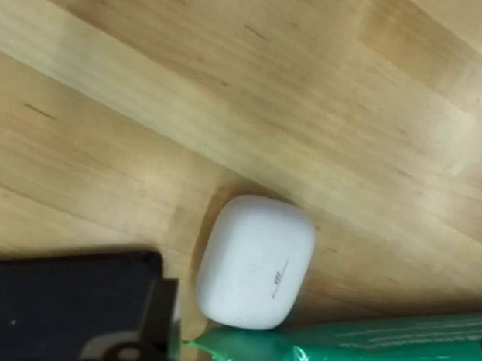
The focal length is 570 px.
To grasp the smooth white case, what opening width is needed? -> 47 millimetres
